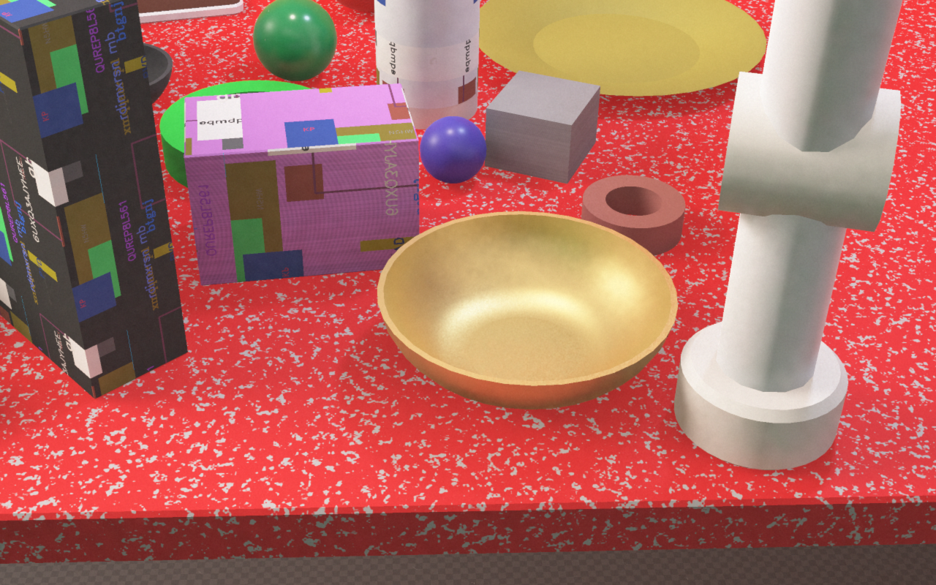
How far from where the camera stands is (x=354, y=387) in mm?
593

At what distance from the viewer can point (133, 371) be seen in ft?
1.940

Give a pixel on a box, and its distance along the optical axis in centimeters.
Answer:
(300,181), 63.3 centimeters

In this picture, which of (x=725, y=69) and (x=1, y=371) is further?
(x=725, y=69)

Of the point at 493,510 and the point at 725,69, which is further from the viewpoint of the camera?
the point at 725,69

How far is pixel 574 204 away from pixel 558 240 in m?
0.090

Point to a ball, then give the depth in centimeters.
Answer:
(453,149), 72.3 centimeters

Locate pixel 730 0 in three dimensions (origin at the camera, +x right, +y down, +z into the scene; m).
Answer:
(0.209, -0.232, 0.991)

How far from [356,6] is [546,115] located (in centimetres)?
26.1

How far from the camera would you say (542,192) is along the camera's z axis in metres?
0.743

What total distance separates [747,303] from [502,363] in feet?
0.434

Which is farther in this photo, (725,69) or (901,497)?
(725,69)

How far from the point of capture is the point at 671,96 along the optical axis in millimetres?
849

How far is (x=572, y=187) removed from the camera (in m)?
0.748

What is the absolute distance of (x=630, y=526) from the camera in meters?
0.540

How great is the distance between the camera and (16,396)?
583mm

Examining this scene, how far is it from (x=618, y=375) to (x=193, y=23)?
534mm

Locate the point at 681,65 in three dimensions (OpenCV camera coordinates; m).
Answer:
(0.151, -0.160, 0.881)

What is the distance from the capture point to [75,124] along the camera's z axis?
0.511m
